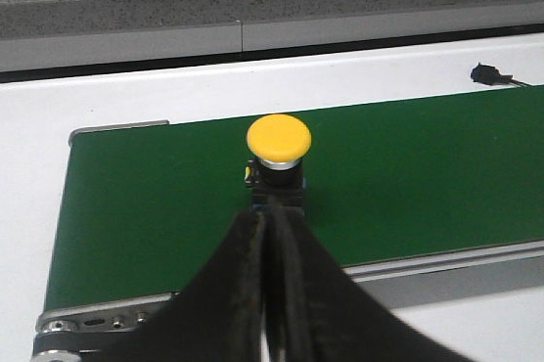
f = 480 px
(1) Does the yellow button measure less than 8 centimetres from side to side? Return a boolean.
Solution: True
(2) What's the distance to the yellow button from the camera position?
Solution: 29.5 centimetres
(3) Tell me how far into the scene the green conveyor belt sits, measured from the camera.
Solution: 36.2 centimetres
